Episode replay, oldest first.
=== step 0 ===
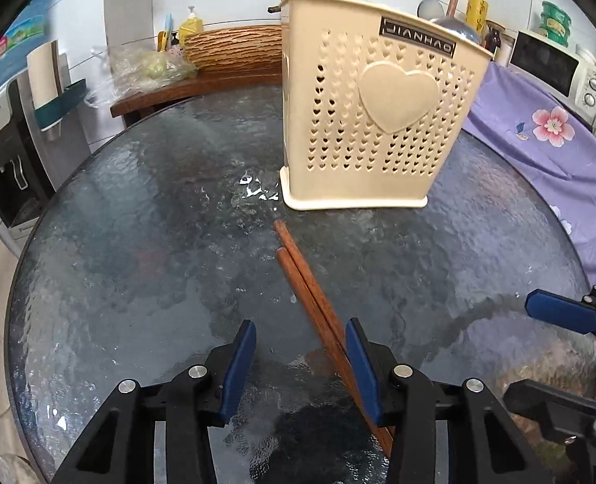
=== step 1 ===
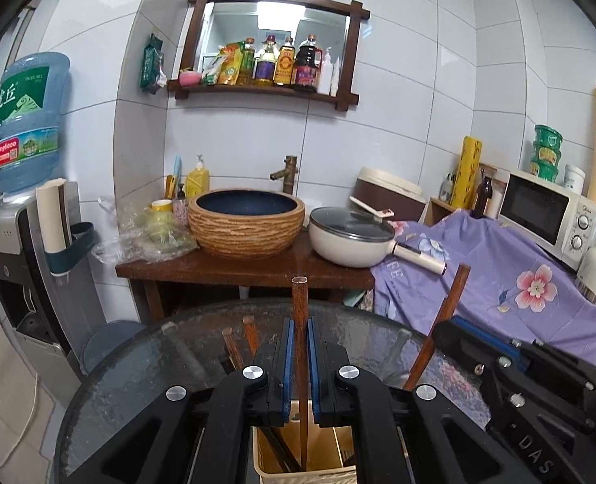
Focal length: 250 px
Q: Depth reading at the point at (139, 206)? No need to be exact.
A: The estimated depth of the point at (139, 206) from the camera is 26 inches.
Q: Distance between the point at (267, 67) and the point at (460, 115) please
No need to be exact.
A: The point at (267, 67) and the point at (460, 115) sit about 39 inches from each other.
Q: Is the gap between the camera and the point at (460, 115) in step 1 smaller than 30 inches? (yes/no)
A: No.
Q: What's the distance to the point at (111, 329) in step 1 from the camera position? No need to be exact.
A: The distance between the lens and the point at (111, 329) in step 1 is 26 inches.
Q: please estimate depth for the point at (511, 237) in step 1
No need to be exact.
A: The estimated depth of the point at (511, 237) in step 1 from the camera is 27 inches.
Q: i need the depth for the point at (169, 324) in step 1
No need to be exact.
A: Relative to the camera, the point at (169, 324) in step 1 sits at a depth of 17 inches.
